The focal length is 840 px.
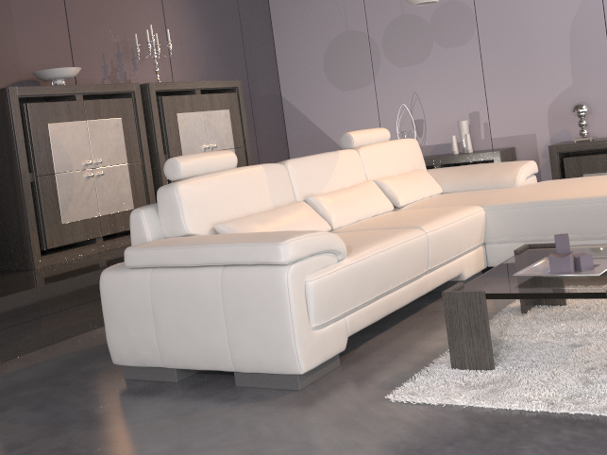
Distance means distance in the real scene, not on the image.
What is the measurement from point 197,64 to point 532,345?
4.51m

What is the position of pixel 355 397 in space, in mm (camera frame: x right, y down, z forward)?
(171, 557, 2803)

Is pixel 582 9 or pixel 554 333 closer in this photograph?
pixel 554 333

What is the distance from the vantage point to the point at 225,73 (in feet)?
23.4

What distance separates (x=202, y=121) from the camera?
20.4ft

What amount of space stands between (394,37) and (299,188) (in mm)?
3377

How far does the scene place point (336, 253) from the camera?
3.13m

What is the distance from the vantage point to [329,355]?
3.07m

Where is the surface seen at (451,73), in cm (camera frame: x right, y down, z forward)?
(123, -128, 686)

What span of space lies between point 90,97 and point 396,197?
2.30 m

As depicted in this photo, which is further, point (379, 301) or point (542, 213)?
point (542, 213)

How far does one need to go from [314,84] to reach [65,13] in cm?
259

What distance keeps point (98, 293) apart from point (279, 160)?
11.4 feet

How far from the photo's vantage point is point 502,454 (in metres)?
2.20

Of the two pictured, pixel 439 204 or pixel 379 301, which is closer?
pixel 379 301

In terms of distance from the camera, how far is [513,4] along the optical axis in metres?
6.48

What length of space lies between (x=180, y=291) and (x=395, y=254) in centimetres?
91

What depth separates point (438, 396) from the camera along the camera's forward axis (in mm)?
2668

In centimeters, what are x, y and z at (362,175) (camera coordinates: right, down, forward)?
(33, -29, 467)

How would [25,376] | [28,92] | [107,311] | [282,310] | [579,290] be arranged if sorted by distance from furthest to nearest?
1. [28,92]
2. [25,376]
3. [107,311]
4. [282,310]
5. [579,290]

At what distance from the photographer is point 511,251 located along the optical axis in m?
4.33

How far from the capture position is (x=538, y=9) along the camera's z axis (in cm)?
638

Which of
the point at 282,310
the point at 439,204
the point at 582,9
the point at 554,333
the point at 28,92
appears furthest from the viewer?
the point at 582,9
